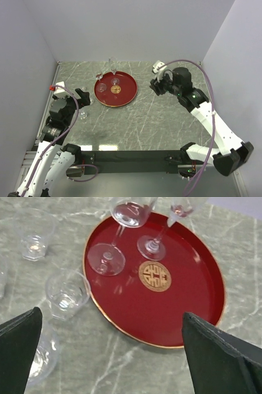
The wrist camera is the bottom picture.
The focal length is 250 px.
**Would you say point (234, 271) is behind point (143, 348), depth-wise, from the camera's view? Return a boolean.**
true

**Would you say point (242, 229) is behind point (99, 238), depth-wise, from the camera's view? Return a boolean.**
true

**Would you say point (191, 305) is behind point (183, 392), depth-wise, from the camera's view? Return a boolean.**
true

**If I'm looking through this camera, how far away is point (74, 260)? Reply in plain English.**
Somewhere near 450 millimeters.

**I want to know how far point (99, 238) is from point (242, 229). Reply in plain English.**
That's roughly 425 millimeters.

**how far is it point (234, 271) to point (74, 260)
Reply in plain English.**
380 millimeters

